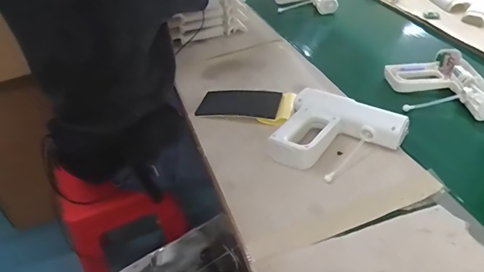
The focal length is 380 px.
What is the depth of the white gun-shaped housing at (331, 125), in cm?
70.7
